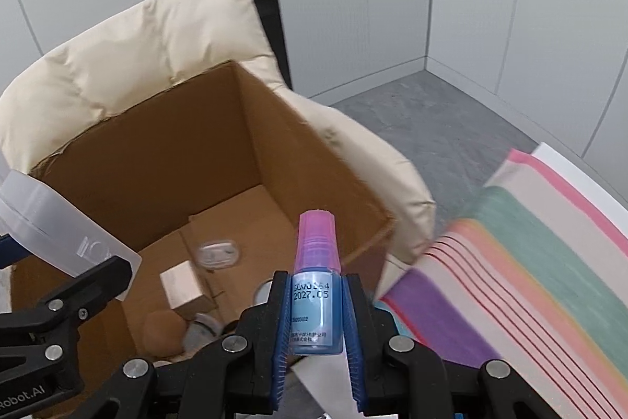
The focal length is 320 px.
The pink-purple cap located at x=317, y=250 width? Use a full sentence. Measured across, the pink-purple cap located at x=317, y=250 comes to 1.5 centimetres.
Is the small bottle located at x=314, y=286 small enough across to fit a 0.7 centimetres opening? nope
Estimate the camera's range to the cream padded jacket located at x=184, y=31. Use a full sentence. The image puts the cream padded jacket located at x=184, y=31 at a depth of 45.9 centimetres.
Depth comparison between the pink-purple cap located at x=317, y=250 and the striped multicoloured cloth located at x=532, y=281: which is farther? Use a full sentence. In this photo, of the pink-purple cap located at x=317, y=250 and the striped multicoloured cloth located at x=532, y=281, the more distant one is the striped multicoloured cloth.
